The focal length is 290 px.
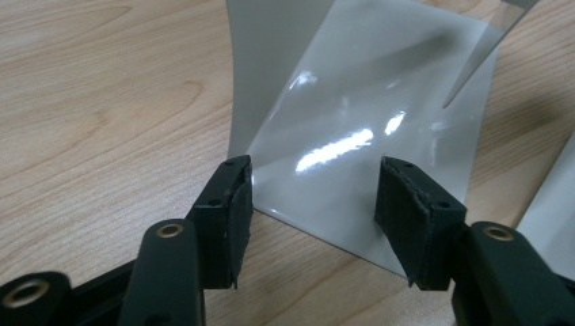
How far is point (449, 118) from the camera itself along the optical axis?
12.8 cm

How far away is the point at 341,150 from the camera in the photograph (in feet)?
0.392

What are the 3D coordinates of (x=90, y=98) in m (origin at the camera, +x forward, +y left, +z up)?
(0.127, 0.086, 0.028)

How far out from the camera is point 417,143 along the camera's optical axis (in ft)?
0.400

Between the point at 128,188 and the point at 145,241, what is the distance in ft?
0.188

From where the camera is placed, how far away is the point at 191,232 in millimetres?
65

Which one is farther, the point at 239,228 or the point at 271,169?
the point at 271,169

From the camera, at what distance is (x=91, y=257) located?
0.327 feet

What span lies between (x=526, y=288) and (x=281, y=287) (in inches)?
2.65

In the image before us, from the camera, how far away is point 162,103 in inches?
4.99

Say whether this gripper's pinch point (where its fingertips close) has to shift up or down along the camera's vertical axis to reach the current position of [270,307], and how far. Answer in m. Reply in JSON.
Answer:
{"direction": "down", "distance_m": 0.040}

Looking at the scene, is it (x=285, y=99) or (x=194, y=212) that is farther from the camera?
(x=285, y=99)

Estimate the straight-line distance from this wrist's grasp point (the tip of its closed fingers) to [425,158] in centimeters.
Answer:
4.7

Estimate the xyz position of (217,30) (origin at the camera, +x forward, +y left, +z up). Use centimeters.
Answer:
(14.6, 3.5, 6.6)

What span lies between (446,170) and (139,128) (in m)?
0.127

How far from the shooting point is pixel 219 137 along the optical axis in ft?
0.396

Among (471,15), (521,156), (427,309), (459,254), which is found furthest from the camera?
(471,15)

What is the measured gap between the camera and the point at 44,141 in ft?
0.385

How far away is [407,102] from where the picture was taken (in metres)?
0.131

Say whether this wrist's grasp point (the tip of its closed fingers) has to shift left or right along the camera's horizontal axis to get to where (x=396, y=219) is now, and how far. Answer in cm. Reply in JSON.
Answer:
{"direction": "right", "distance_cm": 2.0}

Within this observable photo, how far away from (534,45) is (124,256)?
0.209 m

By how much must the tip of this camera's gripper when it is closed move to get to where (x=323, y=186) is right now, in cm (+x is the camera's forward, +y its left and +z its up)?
(0.0, -0.3, -0.3)

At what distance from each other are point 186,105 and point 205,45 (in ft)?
0.117

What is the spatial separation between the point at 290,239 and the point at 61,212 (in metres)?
0.084

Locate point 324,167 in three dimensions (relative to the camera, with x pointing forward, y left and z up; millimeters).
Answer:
(116, -15, -2)

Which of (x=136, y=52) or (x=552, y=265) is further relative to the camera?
(x=136, y=52)

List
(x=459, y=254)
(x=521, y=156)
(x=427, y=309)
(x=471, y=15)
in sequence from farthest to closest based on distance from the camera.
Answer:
1. (x=471, y=15)
2. (x=521, y=156)
3. (x=427, y=309)
4. (x=459, y=254)
